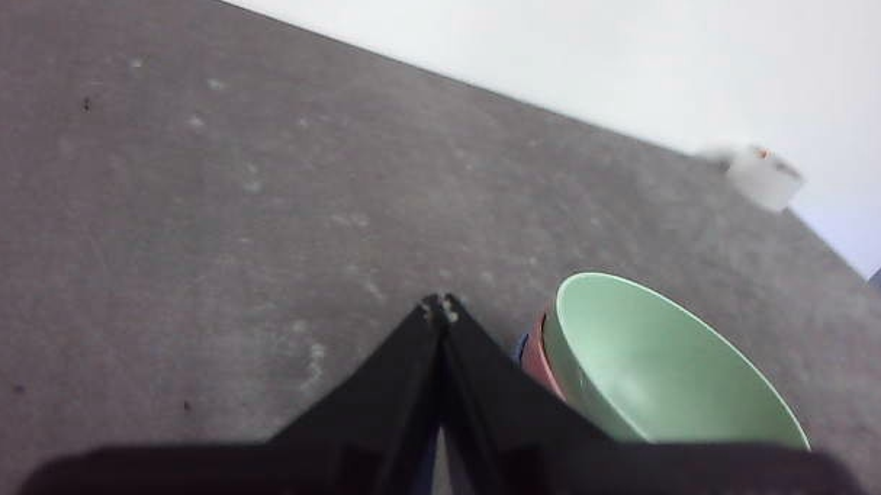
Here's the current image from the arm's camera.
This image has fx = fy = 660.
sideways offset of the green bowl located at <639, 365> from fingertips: right: 5.0 inches
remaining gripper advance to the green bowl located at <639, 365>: 9.4 inches
